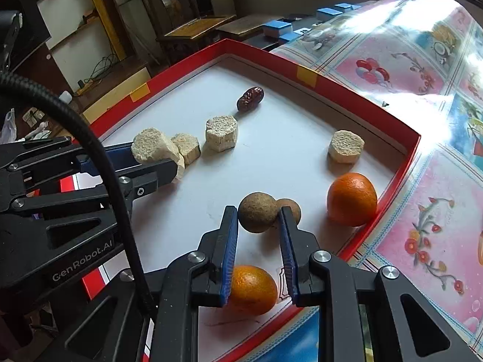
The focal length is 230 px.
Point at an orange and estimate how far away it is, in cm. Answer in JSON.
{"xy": [352, 200], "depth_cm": 12.4}
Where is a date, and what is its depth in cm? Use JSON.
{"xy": [252, 95], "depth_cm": 20.8}
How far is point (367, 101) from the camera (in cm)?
17.2
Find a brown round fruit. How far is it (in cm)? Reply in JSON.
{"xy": [256, 210], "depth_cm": 11.5}
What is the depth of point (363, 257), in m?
0.129
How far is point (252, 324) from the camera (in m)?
0.111
